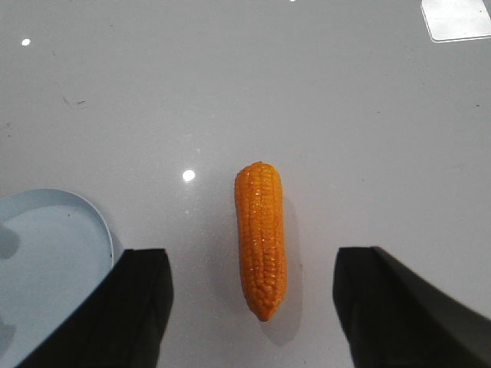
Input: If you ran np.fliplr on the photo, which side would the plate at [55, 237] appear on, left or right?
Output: Right
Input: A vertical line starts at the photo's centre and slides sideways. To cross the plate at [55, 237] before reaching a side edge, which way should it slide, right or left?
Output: Left
